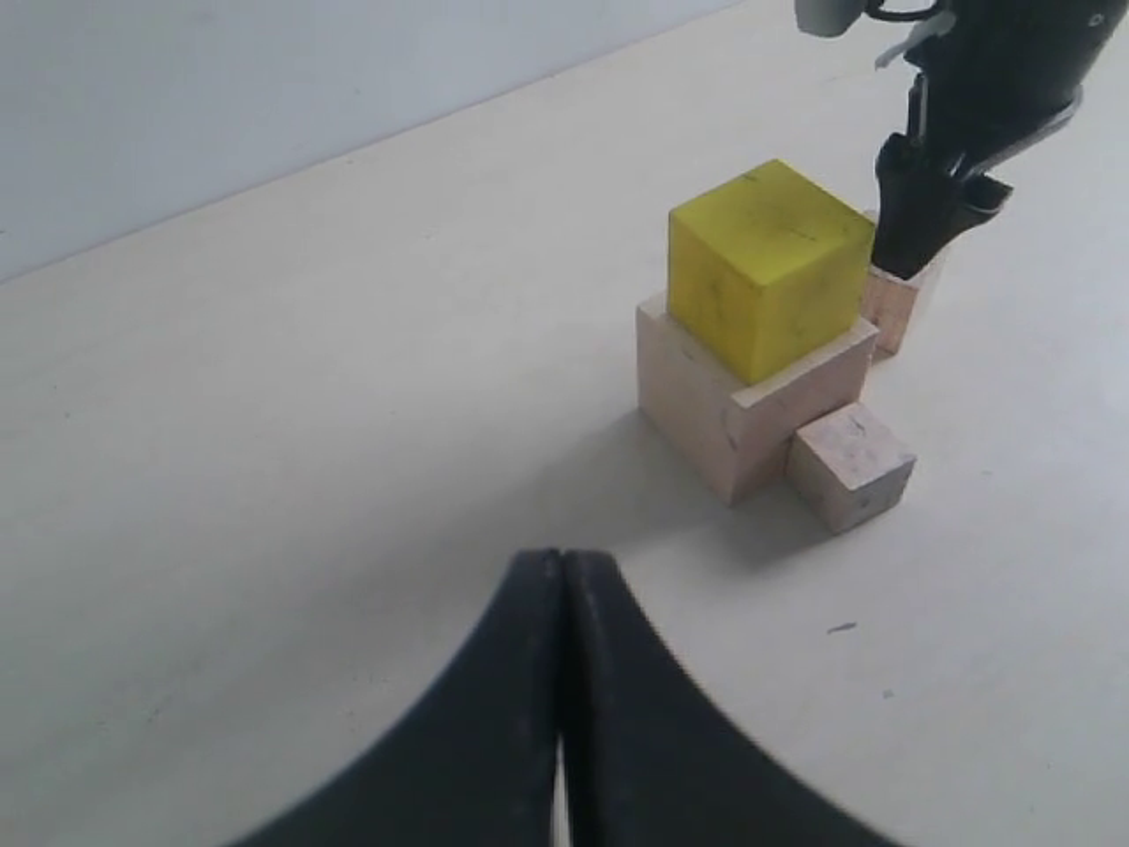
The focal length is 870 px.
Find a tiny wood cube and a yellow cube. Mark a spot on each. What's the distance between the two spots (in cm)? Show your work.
Tiny wood cube: pixel (849, 466), depth ≈ 39.8 cm
Yellow cube: pixel (770, 254), depth ≈ 33.9 cm
Gap across the image ≈ 10.1 cm
Depth gap = 39.8 - 33.9 = 5.9 cm
Distance = √(gap across the image² + depth gap²) = √(10.1² + 5.9²) = 11.7 cm
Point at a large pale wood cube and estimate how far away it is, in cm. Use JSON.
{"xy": [731, 427], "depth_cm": 38.8}
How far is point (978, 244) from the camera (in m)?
0.541
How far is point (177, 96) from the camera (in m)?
0.564
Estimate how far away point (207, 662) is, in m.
0.401
